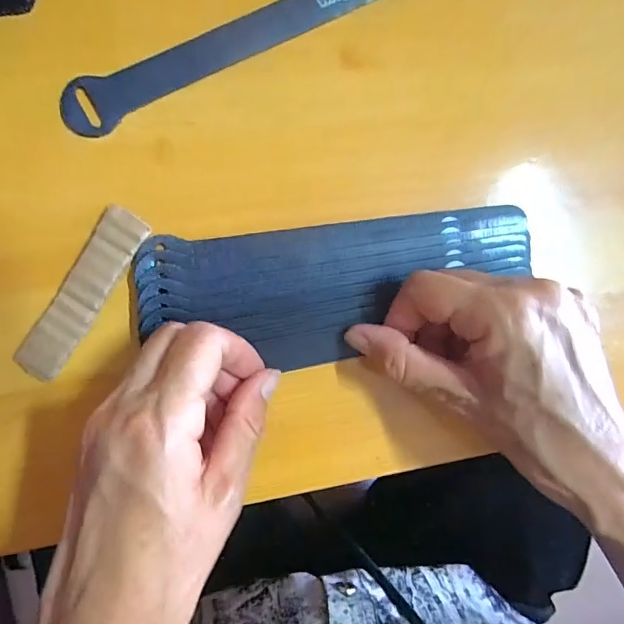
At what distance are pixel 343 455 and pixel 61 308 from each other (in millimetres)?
155

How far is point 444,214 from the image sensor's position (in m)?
0.242

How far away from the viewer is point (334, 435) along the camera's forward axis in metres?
0.240

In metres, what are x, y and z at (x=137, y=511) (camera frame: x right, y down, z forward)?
(-0.059, 0.067, 0.155)

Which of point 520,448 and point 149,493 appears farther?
point 520,448

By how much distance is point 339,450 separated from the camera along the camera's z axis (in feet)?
0.787

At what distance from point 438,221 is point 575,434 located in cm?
11.9

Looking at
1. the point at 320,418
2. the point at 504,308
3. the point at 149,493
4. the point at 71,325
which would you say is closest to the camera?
the point at 149,493

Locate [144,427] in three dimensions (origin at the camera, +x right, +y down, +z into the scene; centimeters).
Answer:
(-5.8, 4.0, 16.0)

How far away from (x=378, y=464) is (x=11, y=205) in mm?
225

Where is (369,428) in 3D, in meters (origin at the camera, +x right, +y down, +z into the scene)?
(0.030, 0.061, 0.240)

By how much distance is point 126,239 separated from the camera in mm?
217

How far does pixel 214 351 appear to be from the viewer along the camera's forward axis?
184mm

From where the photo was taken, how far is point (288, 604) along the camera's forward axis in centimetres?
25.0

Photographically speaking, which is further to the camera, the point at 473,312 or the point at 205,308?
the point at 205,308

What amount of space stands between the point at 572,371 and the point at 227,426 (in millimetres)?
144

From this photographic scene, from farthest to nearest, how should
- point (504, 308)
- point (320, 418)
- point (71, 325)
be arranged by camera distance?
point (320, 418)
point (71, 325)
point (504, 308)

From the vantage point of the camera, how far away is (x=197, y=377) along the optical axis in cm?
17.5

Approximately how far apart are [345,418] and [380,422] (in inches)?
0.72

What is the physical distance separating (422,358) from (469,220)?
8.5 cm

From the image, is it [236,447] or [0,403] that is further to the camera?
[0,403]

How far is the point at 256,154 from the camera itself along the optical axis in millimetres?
243

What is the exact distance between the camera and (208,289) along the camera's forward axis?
23.0 cm
